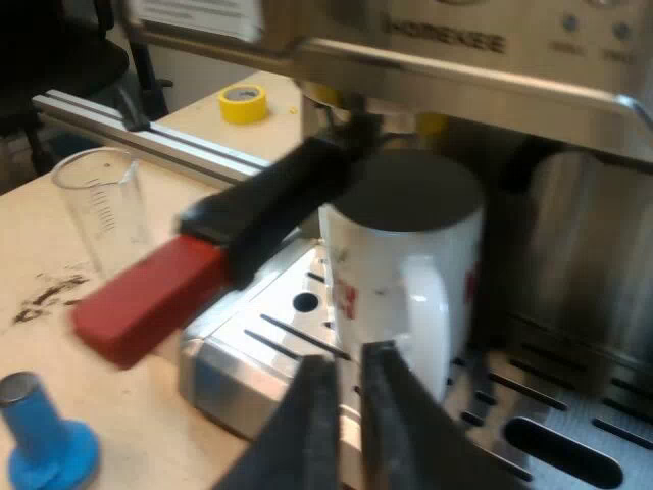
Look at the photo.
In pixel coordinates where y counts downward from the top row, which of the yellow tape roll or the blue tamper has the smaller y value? the yellow tape roll
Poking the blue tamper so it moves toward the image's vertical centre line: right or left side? left
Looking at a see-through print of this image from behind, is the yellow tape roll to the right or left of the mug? right
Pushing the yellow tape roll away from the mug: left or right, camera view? left
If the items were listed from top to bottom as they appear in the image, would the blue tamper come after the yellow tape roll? yes
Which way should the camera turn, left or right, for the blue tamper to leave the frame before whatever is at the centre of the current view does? right
